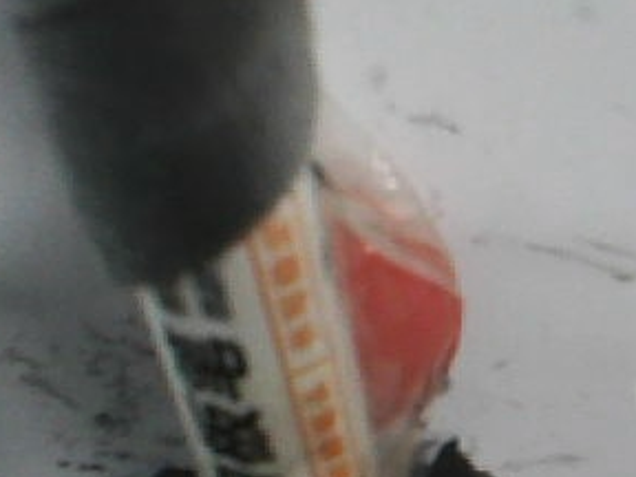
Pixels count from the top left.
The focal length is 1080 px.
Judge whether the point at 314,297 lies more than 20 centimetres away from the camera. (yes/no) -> No.
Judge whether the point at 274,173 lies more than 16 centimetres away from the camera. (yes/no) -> No.
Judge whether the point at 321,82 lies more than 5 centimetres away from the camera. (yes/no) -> Yes.
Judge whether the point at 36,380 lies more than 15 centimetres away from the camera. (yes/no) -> No.
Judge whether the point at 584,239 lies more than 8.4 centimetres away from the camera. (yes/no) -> Yes.
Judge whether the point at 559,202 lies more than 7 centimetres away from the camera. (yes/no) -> Yes.
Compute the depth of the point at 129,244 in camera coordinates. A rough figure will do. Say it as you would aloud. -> Nine centimetres.
